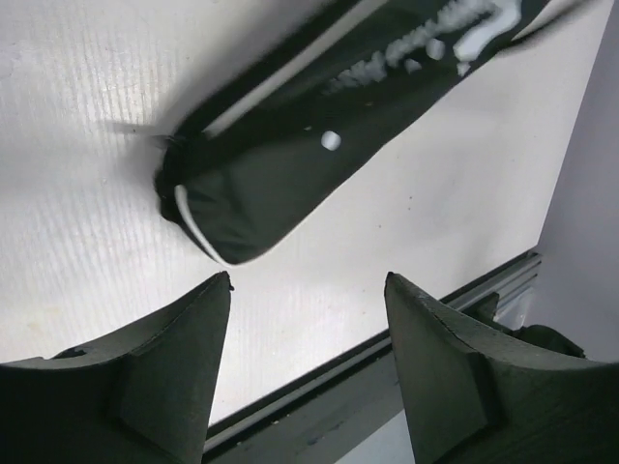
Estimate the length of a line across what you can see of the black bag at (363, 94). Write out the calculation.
Real size ≈ 9.5 cm
Edge pixels: (307, 21), (395, 135)
Size in pixels = √((395 − 307)² + (135 − 21)²) = 144 px
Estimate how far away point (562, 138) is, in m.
0.624
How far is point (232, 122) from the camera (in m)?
0.211
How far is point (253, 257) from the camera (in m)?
0.247
